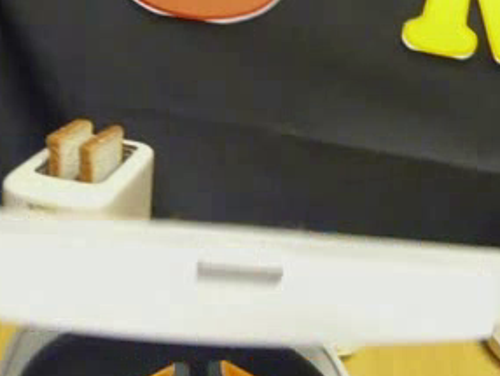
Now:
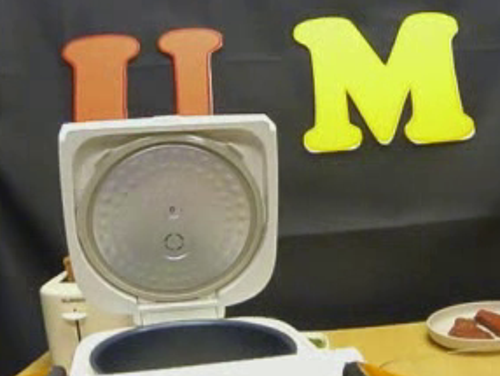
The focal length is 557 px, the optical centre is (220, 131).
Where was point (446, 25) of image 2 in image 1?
out of view
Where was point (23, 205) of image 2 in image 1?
[24, 37]
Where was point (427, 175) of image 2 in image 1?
out of view
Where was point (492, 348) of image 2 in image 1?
out of view
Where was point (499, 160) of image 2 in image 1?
out of view
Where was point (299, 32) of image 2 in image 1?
out of view
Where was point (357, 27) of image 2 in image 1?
out of view
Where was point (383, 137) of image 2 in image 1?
out of view
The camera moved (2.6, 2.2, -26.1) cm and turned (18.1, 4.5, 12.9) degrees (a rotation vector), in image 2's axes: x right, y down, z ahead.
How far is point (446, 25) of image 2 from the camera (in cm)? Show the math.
Match in image 1: out of view, so can't triangulate
Depth by eye ≈ 106.6 cm
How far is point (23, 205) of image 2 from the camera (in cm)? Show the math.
Match in image 1: (24, 37)
Lens distortion: too large to triangulate
Depth by eye ≈ 104.0 cm
